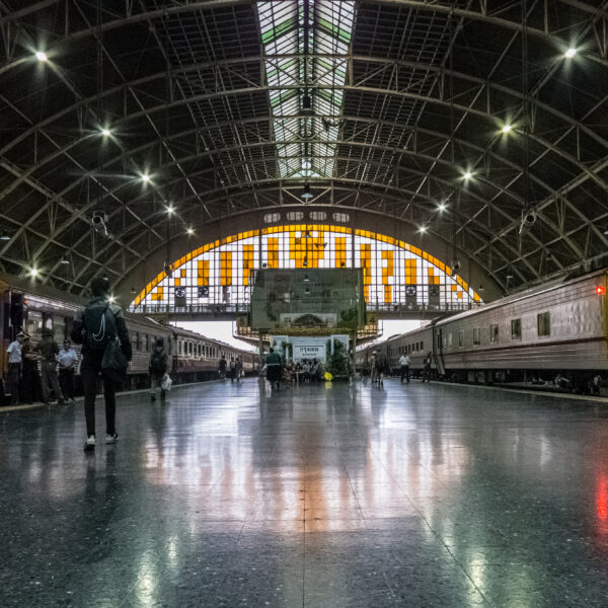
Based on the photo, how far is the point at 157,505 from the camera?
367cm

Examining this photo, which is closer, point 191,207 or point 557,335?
point 557,335

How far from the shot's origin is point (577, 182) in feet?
109

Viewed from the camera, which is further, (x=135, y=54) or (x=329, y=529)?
(x=135, y=54)

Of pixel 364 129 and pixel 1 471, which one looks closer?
pixel 1 471

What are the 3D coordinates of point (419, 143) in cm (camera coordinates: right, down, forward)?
(729, -1019, 3959)

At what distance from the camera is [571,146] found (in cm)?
3161

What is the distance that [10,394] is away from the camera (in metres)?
13.8

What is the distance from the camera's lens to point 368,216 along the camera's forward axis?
187 feet

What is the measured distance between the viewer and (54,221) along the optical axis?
3672 cm

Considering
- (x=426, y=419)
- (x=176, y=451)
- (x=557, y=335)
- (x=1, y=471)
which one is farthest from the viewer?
(x=557, y=335)

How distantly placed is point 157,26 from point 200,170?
16891 millimetres

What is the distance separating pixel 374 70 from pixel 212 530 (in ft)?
102

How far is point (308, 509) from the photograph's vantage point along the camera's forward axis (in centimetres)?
353

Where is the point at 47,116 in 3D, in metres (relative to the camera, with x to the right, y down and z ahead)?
(-11.68, -8.55, 28.39)

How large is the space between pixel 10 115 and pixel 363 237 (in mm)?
35223

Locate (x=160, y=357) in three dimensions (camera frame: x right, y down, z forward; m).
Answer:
(-3.79, 1.41, 16.52)

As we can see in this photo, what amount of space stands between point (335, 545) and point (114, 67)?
2814cm

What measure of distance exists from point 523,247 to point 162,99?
28126 mm

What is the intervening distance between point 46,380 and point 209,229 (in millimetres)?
43694

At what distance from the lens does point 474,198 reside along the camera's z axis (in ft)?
146

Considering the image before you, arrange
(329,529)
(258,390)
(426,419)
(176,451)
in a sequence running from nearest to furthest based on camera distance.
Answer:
1. (329,529)
2. (176,451)
3. (426,419)
4. (258,390)

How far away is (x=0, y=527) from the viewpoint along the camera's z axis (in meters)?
3.21
